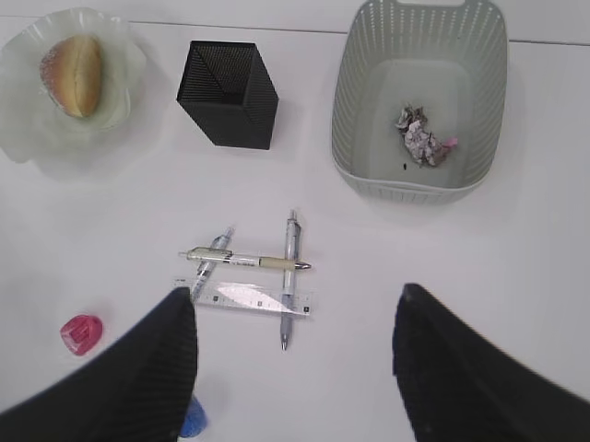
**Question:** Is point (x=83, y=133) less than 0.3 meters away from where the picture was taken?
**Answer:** No.

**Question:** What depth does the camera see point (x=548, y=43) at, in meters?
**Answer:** Looks like 0.523 meters.

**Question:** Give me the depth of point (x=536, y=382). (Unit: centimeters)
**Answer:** Maybe 7.4 centimeters.

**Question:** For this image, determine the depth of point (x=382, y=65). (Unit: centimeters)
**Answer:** It's about 54.6 centimeters away.

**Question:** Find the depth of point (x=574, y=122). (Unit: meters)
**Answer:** The depth is 0.489 meters.

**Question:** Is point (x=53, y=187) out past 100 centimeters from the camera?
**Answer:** No.

